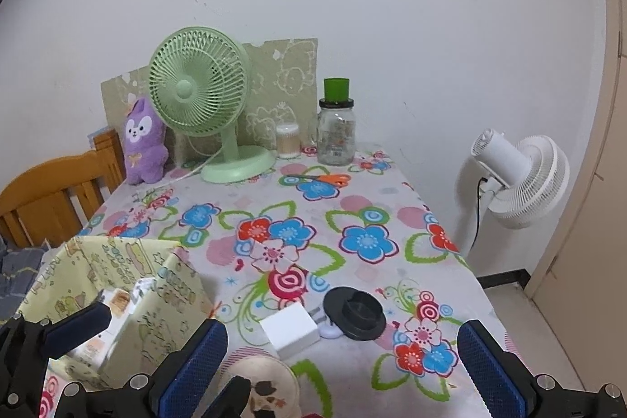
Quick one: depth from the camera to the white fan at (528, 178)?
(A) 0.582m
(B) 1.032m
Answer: A
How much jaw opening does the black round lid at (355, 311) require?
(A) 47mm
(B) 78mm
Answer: A
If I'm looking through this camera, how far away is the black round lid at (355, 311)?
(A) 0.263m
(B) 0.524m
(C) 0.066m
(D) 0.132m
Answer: A
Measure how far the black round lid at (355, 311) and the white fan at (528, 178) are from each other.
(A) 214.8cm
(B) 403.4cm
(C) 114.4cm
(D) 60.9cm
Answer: D
